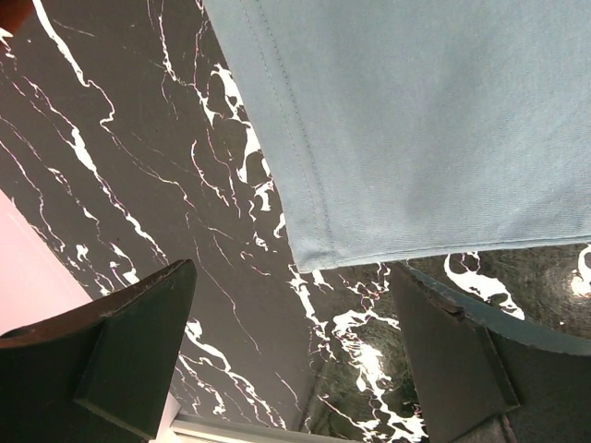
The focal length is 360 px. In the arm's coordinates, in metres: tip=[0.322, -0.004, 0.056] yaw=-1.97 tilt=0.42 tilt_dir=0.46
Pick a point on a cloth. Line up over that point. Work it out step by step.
Cloth: at (421, 125)
Spot straight below the gripper: (322, 214)
Offset right in the picture ≈ 0.039 m
Offset up in the picture ≈ 0.051 m
Picture right, in the arm's axes = (cos(yaw), sin(yaw)) = (cos(-1.97), sin(-1.97)) = (-0.389, -0.921)
Picture up, in the arm's axes = (-sin(yaw), cos(yaw)) = (0.921, -0.389)
Move = offset right * picture right + offset up * picture up = 0.039 * (-0.389, -0.921) + 0.051 * (0.921, -0.389) = (0.032, -0.056) m
Target = tip + move = (0.322, -0.004) + (0.032, -0.056) = (0.354, -0.060) m
Length of the move = sqrt(0.032^2 + (-0.056)^2) = 0.064 m
Lined up before moving (within 0.02 m)? 0.064 >= 0.02, so no
